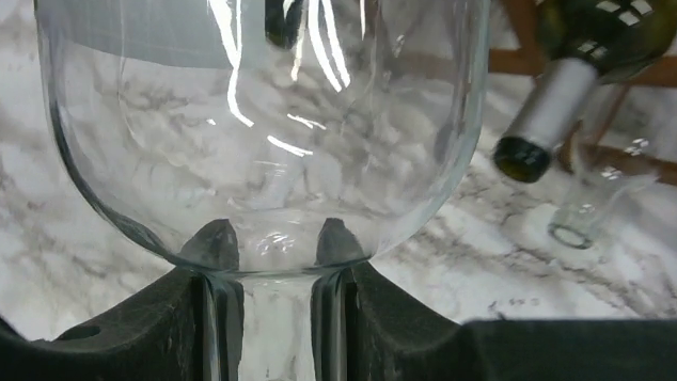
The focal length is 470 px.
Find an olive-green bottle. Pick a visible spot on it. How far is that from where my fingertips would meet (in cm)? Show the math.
Where the fingertips would meet: pixel (282, 243), depth ~ 14.9 cm
Olive-green bottle: pixel (614, 10), depth ~ 25.0 cm
Ahead = object depth - fingertip depth = 25.0 - 14.9 = 10.1 cm
Right of the fingertips ~ 17.8 cm
Down from the fingertips ~ -11.4 cm
Straight-line distance = sqrt(ahead**2 + right**2 + down**2) = sqrt(10.1**2 + 17.8**2 + (-11.4)**2) = 23.4 cm
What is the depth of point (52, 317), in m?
0.35
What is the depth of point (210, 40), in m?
0.13
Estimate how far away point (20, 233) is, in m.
0.37
